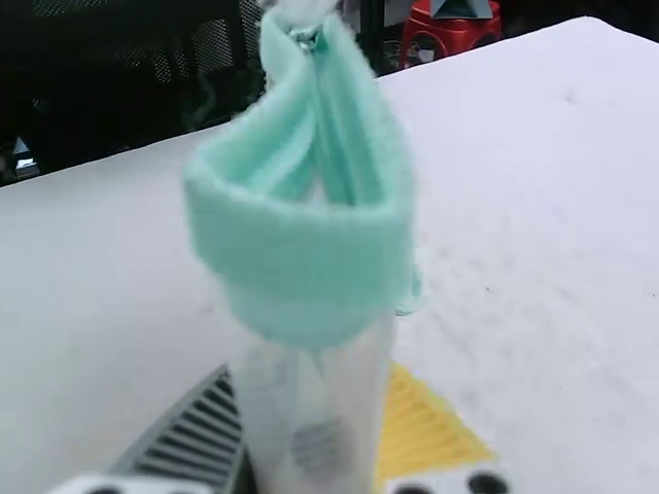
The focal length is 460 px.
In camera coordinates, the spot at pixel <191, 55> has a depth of 21.9 inches.
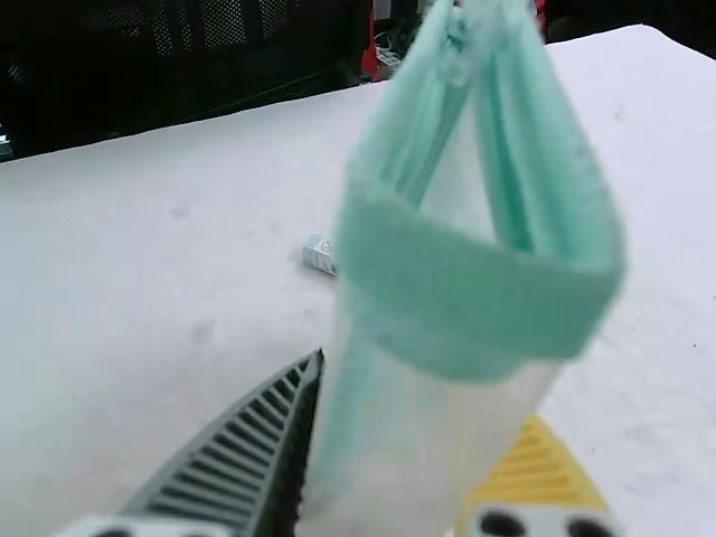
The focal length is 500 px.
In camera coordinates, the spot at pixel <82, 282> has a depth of 12.6 inches.
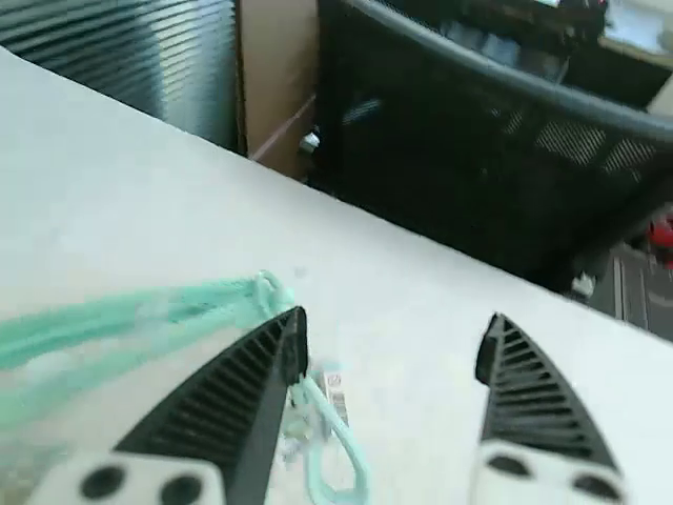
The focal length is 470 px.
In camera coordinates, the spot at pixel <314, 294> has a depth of 17.5 inches.
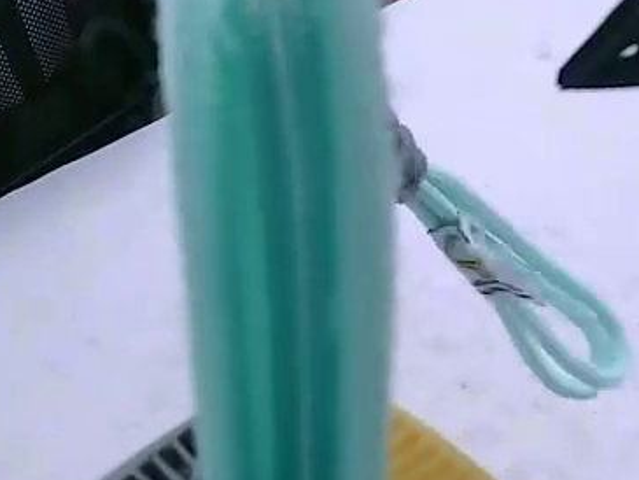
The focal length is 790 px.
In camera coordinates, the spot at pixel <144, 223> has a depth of 17.5 inches.
